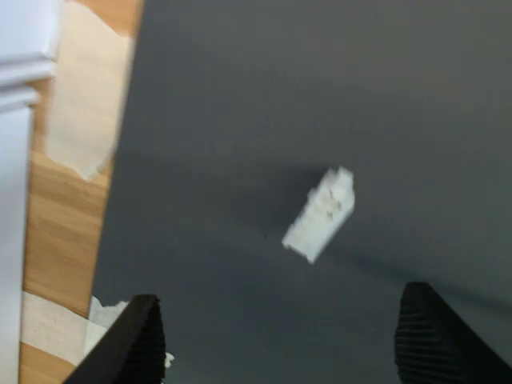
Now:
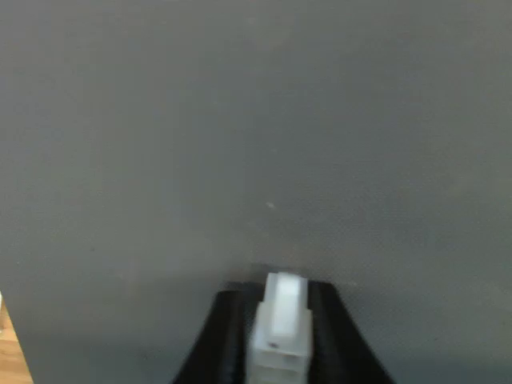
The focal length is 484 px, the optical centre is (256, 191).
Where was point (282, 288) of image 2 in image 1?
[345, 201]
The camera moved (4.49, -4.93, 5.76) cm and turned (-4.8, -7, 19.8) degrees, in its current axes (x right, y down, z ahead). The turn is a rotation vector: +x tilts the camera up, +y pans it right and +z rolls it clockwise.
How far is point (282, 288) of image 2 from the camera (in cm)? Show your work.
In image 1: (345, 201)
Lens distortion: small
Corrected for the turn = (345, 201) rotated by (4.8, 7, -19.8) degrees = (398, 119)
Disparity in y = 119 - 288 = -169 px
Pixels from centre = 119 - 191 = -72 px
Depth = (focal length * move down - pixels from centre * move ahead) / disparity = (484 * (-4.93) - (-72) * 5.76) / (-169) = (-2386.12 - (-414.72)) / (-169) = -1971.4 / (-169) = 11.7 cm
